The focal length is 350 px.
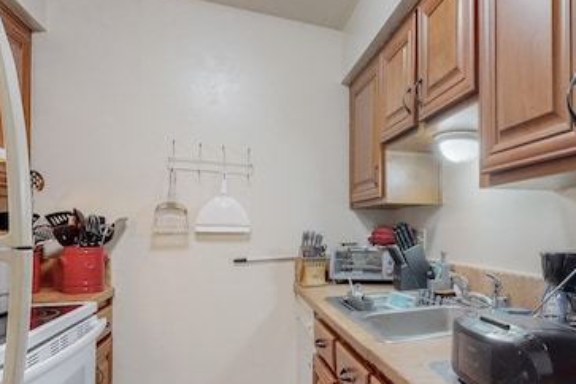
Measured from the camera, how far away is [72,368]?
1.25 meters

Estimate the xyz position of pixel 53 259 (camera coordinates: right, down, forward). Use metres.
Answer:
(-1.08, 0.35, 1.84)

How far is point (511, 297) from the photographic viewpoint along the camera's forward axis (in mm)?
1132

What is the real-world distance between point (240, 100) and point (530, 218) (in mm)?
1633

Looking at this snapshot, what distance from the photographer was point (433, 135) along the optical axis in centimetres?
145

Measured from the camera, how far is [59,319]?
4.01ft

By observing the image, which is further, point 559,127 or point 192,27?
point 192,27

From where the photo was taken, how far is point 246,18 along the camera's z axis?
2.21 metres

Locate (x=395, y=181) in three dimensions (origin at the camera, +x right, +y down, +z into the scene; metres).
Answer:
(0.56, -0.04, 1.69)

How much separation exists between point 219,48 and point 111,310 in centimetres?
152

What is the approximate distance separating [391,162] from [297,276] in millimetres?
850

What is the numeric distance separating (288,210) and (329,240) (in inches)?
12.7

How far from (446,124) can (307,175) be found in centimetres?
103

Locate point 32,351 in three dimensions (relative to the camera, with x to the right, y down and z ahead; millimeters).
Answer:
(-685, 455, 1047)

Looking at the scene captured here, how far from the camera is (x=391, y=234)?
6.19 ft

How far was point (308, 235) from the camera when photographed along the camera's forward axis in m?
2.02

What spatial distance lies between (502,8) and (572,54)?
30cm

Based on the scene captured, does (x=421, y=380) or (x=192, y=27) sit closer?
(x=421, y=380)

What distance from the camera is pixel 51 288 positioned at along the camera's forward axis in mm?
1811

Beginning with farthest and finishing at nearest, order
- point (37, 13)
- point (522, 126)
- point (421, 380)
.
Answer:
point (37, 13)
point (522, 126)
point (421, 380)

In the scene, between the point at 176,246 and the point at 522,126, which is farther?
the point at 176,246

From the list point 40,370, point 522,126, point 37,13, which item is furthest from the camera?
point 37,13

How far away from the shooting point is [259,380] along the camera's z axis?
77.4 inches
